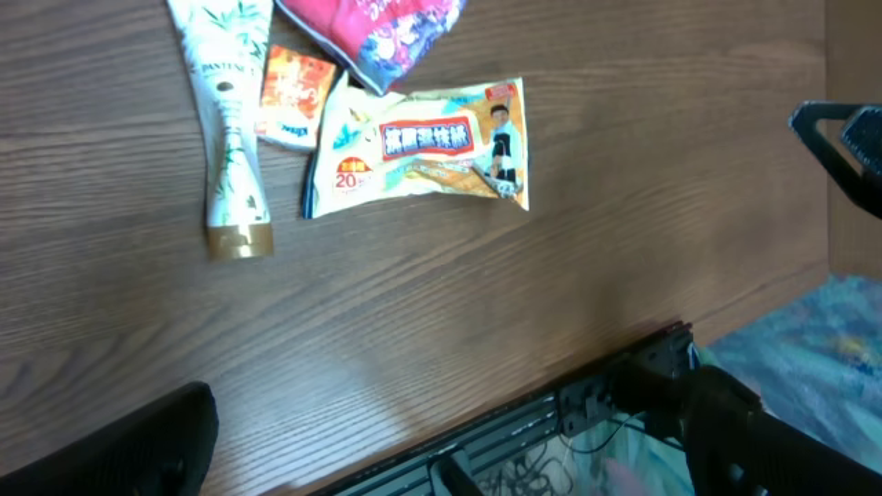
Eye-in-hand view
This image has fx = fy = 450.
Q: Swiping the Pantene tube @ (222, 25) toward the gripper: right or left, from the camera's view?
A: right
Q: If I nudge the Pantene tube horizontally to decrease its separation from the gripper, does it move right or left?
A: right
